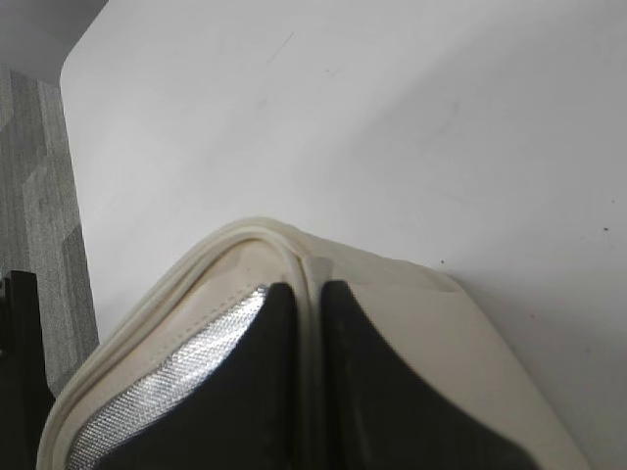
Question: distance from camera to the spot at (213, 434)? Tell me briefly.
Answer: Roughly 0.062 meters from the viewpoint.

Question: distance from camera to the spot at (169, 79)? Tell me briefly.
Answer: Roughly 0.365 meters from the viewpoint.

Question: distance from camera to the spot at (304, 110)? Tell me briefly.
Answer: Roughly 0.269 meters from the viewpoint.

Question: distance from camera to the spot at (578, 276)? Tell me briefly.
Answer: Roughly 0.169 meters from the viewpoint.

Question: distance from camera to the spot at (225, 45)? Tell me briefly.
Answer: Roughly 0.329 meters from the viewpoint.

